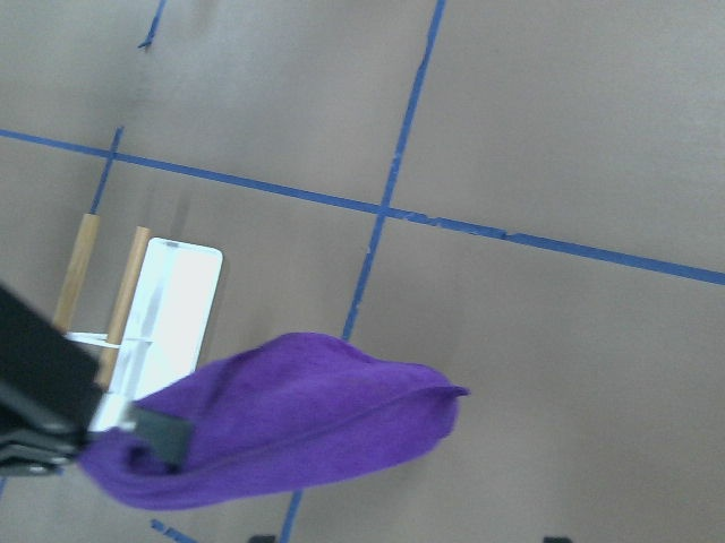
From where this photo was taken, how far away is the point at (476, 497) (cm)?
47.4 cm
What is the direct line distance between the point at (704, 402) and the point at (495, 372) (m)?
0.167 m
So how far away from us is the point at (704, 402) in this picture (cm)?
42.5 cm
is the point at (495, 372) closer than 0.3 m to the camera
no
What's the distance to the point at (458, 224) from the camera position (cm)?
52.2 cm
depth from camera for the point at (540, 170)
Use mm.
503 mm
